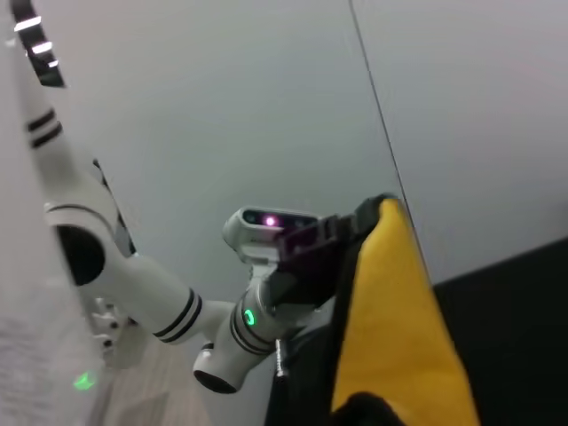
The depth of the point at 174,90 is 75.1 cm.
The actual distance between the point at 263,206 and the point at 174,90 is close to 20.5 cm.
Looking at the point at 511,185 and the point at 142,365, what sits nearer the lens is the point at 511,185.
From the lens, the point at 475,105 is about 80.7 cm away.
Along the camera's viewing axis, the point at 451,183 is 82.3 cm out.
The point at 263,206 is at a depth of 79.4 cm.
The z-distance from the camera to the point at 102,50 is 72.9 cm.
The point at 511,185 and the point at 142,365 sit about 271.2 cm from each other.
